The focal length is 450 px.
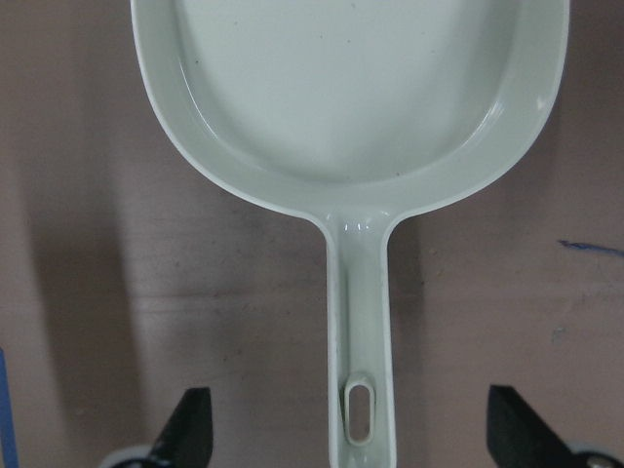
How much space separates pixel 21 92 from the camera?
27.5 cm

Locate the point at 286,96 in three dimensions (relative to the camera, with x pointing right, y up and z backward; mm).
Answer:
(-17, 84, -276)

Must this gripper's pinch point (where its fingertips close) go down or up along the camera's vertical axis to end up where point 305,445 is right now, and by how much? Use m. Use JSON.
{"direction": "down", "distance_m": 0.087}

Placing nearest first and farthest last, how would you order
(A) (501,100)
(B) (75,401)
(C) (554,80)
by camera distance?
(C) (554,80)
(A) (501,100)
(B) (75,401)

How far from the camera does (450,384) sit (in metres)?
0.31

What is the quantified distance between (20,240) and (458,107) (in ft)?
0.94

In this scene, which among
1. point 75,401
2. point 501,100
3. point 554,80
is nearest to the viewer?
point 554,80

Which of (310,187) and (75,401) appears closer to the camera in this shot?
(310,187)

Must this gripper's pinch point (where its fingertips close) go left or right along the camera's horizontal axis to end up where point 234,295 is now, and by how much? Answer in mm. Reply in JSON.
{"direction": "left", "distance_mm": 63}

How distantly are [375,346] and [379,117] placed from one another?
0.14 meters

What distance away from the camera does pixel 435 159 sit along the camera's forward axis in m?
0.28

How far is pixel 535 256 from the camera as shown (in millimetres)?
294

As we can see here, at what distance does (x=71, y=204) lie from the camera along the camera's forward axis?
11.22 inches

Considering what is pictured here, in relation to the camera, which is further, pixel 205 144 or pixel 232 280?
pixel 232 280

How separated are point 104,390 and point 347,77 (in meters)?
0.26

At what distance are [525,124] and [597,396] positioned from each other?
0.20m

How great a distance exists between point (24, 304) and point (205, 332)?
0.12m

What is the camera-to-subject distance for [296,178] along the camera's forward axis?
0.28 metres

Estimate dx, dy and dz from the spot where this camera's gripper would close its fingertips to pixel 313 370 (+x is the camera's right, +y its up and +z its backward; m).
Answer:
(-0.012, -0.033, -0.143)

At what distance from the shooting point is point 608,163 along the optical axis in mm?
286

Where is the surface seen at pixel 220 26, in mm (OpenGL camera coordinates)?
(-56, 124, -270)

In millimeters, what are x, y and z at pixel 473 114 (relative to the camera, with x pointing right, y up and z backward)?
(97, 73, -277)

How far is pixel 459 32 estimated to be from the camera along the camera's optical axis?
0.27 m

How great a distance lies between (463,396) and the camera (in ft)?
1.01

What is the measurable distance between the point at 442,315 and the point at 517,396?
16.4 cm

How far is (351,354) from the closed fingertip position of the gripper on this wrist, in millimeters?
66
